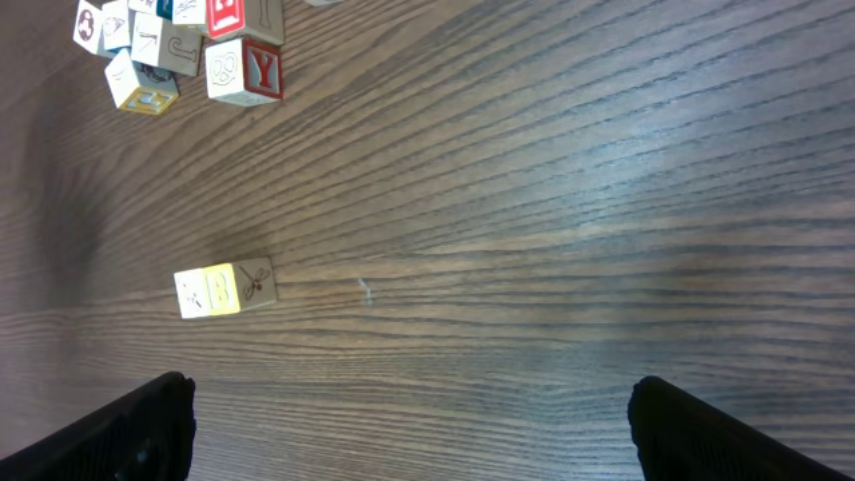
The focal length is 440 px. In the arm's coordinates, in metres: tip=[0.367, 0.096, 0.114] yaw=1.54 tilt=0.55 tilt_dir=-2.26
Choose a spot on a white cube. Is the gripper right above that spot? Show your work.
White cube: at (143, 88)
Where the gripper would land: (537, 290)
Gap right in the picture ≈ -0.262 m
Gap up in the picture ≈ 0.114 m
Picture right, in the arm's axes = (cos(yaw), sin(yaw)) = (cos(1.54), sin(1.54)) = (0.031, 1.000)
Picture up, in the arm's axes = (-sin(yaw), cos(yaw)) = (-1.000, 0.031)
Move = gap right * picture right + gap up * picture up = -0.262 * (0.031, 1.000) + 0.114 * (-1.000, 0.031) = (-0.122, -0.258) m
Target = tip + move = (0.367, 0.096) + (-0.122, -0.258) = (0.245, -0.162) m
Length of the move = sqrt((-0.122)^2 + (-0.258)^2) = 0.285 m
Lined up (within 0.02 m)? 0.285 >= 0.02, so no
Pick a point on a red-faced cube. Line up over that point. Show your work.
Red-faced cube: at (242, 60)
Where the gripper would land: (537, 290)
Gap right in the picture ≈ -0.160 m
Gap up in the picture ≈ 0.117 m
Picture right, in the arm's axes = (cos(yaw), sin(yaw)) = (cos(1.54), sin(1.54)) = (0.031, 1.000)
Picture up, in the arm's axes = (-sin(yaw), cos(yaw)) = (-1.000, 0.031)
Move = gap right * picture right + gap up * picture up = -0.160 * (0.031, 1.000) + 0.117 * (-1.000, 0.031) = (-0.122, -0.156) m
Target = tip + move = (0.367, 0.096) + (-0.122, -0.156) = (0.245, -0.060) m
Length of the move = sqrt((-0.122)^2 + (-0.156)^2) = 0.198 m
Lined up to begin with (within 0.02 m)? 0.198 >= 0.02, so no
